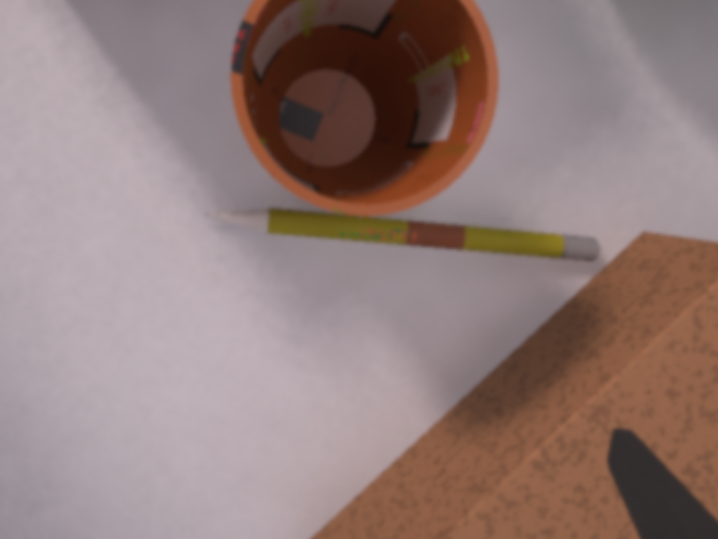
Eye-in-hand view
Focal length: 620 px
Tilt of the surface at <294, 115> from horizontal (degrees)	0
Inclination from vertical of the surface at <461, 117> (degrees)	1
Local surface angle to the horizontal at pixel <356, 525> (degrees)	90
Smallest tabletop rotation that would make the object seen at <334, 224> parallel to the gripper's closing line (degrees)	5
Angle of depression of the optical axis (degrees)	78
